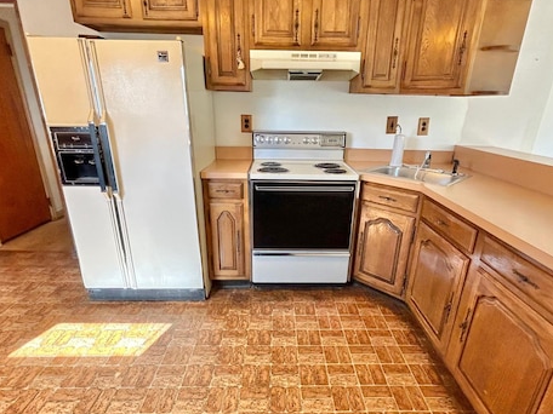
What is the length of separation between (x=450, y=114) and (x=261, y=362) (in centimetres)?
245

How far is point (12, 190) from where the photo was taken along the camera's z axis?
3.56 m

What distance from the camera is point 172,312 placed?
2.30 m

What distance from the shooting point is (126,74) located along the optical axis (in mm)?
2031

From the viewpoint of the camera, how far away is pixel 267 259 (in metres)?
2.45

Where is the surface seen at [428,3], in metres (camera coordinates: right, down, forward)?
(1.00, -1.31, 2.21)

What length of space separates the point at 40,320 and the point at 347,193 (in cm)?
227

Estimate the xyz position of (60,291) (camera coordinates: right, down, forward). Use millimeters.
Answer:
(-1688, 672, 2575)

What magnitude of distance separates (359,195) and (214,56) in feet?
4.56

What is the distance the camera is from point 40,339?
2.03m

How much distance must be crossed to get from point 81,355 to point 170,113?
154 cm

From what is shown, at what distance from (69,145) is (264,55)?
54.1 inches

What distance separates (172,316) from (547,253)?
6.97ft

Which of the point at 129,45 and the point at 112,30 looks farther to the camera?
the point at 112,30

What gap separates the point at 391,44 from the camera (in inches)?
91.8

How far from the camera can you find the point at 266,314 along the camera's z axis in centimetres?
227

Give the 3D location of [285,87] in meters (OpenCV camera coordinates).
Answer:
(0.08, -0.94, 2.69)

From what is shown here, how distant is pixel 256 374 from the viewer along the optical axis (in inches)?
68.4

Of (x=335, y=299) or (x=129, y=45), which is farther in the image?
(x=335, y=299)

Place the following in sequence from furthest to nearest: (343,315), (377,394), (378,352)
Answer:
(343,315) > (378,352) > (377,394)

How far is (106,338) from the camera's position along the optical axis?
2.04 metres

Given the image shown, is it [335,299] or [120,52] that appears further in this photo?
[335,299]

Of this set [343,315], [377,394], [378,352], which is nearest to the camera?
[377,394]
